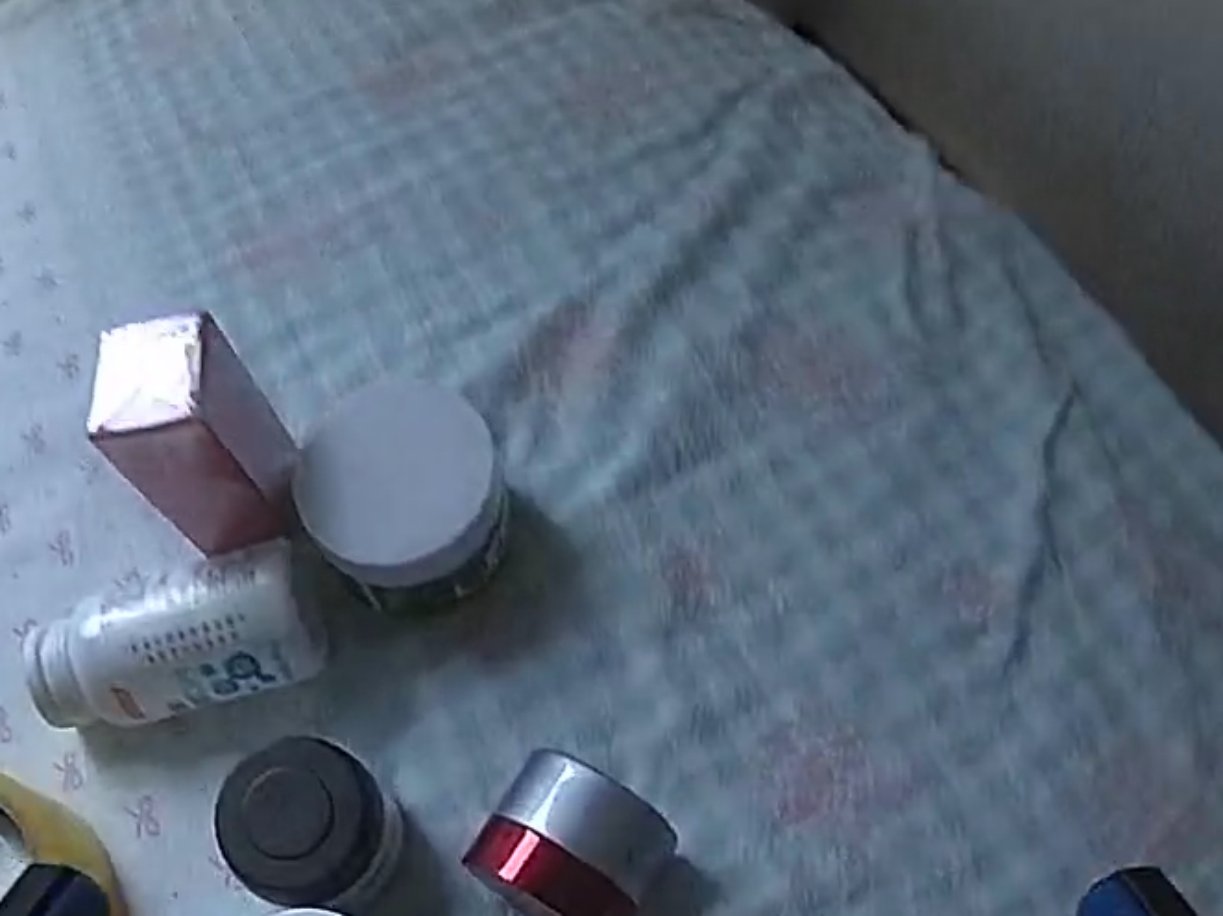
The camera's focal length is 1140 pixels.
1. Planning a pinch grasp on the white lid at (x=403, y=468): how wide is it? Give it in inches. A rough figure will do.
Around 3 in.
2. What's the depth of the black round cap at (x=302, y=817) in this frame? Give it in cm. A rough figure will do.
Around 33 cm.
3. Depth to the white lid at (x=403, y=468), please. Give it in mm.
Around 375 mm.
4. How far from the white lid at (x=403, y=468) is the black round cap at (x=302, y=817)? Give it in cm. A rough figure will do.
Around 12 cm.
